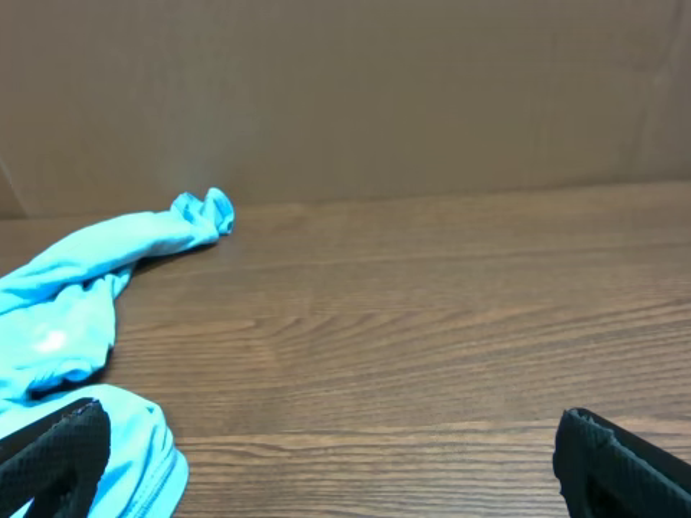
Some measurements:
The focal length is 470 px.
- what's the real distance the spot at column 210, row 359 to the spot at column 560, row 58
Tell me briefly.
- Best guess: 49.1 centimetres.
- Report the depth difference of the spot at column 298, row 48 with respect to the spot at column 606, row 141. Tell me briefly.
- Close to -8.0 centimetres.
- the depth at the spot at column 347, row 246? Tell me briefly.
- Approximately 50.2 centimetres.
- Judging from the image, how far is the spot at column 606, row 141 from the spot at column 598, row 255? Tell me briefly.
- roughly 20.9 centimetres
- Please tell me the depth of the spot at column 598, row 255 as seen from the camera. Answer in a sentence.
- That's 45.9 centimetres.
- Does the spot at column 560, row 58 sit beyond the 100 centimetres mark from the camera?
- no
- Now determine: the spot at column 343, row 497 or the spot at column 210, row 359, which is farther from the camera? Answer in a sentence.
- The more distant is the spot at column 210, row 359.
